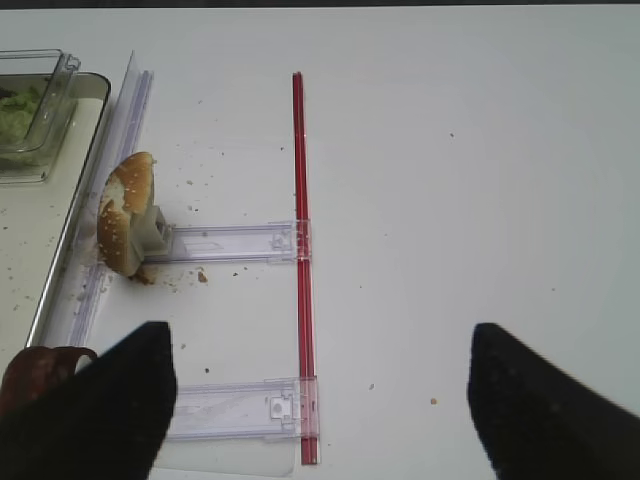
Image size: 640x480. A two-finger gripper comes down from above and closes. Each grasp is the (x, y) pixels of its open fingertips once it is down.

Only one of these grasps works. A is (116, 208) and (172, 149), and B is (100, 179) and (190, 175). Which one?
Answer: B

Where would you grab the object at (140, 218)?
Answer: [[80, 214], [190, 218]]

